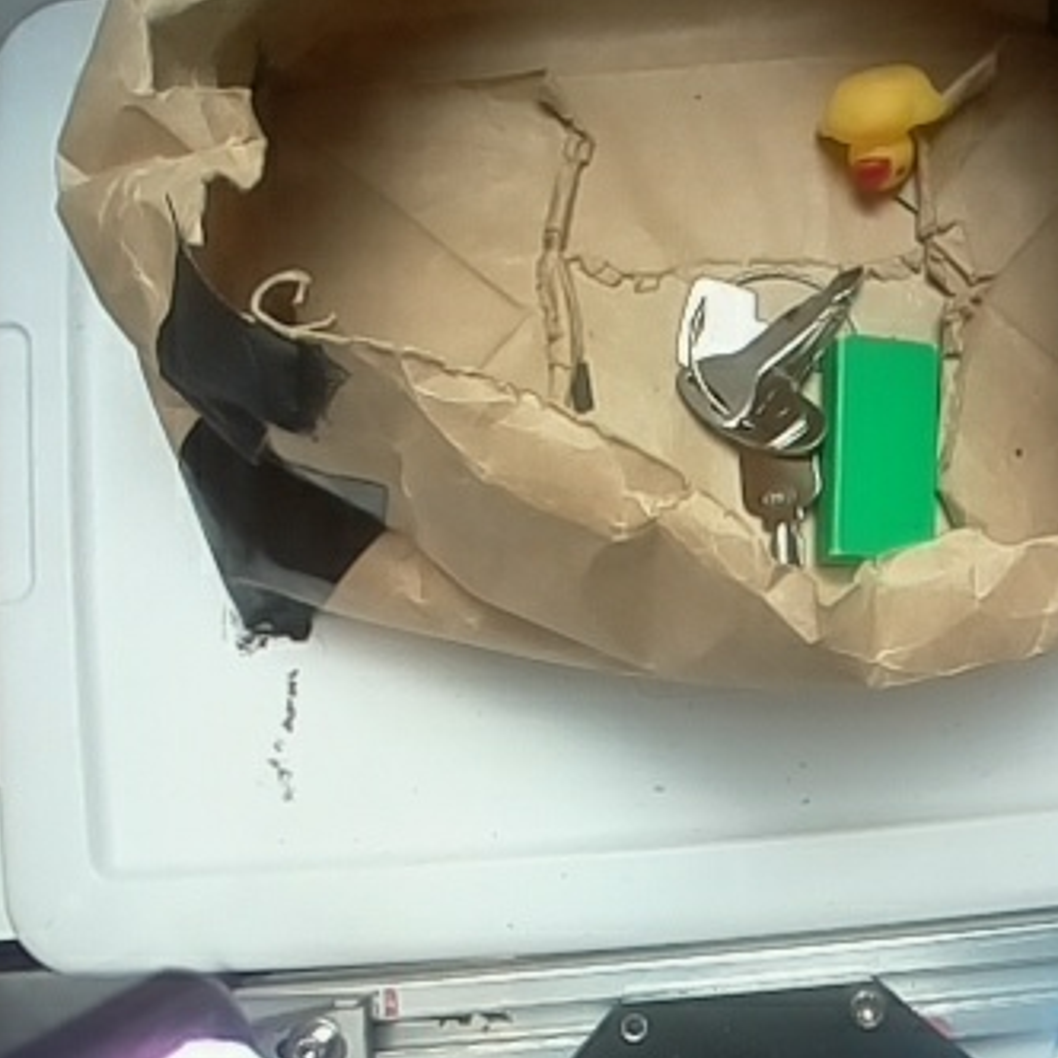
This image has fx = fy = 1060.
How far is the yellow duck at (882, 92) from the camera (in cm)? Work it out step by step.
Actual span: about 2.4 cm
Opposite edges: (857, 73), (929, 127)
Span in pixels = sqrt((929 - 857)^2 + (127 - 73)^2) = 90 px
Distance = focal length * actual span / span in pixels = 1060 * 2.4 / 90 = 28.3 cm
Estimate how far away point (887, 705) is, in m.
0.291
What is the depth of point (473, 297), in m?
0.300
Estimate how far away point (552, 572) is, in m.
0.212
